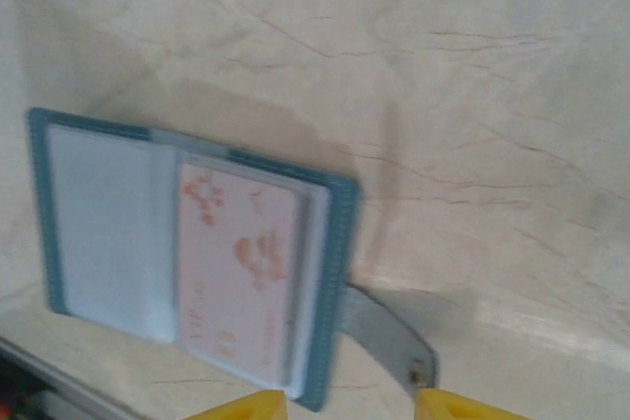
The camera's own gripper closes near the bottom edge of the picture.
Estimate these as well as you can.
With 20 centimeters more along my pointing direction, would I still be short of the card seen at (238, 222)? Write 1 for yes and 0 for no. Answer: 0
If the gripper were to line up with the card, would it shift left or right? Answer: Left.
